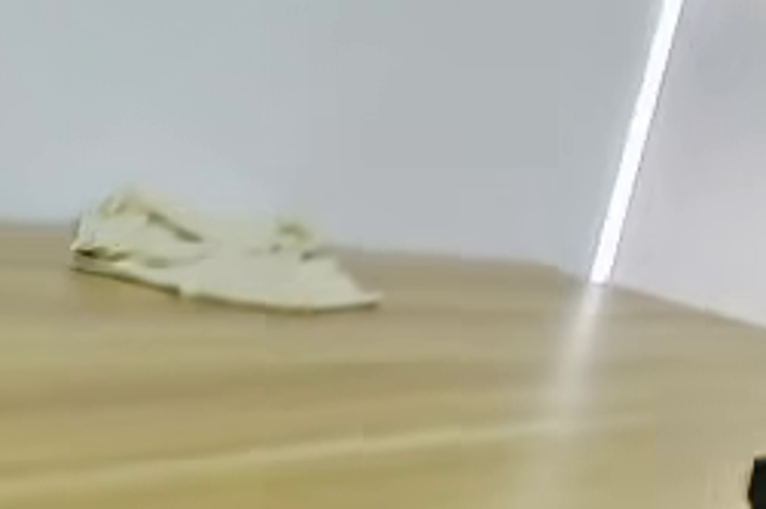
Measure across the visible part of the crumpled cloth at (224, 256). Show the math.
True size ≈ 22.1 cm
Opposite edges: (74, 225), (361, 285)
Size in the image = √((361 − 74)² + (285 − 225)²) = 293 px
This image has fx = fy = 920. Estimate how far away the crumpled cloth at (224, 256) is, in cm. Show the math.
Distance from the camera = focal length × true size ÷ size in the image = 920 × 22.1 ÷ 293 = 69.4 cm
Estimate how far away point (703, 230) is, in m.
0.977
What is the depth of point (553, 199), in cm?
101.1
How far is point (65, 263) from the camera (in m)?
0.621
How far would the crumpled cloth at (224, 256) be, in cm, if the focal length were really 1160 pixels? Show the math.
Distance from the camera = focal length × true size ÷ size in the image = 1160 × 22.1 ÷ 293 = 87.5 cm
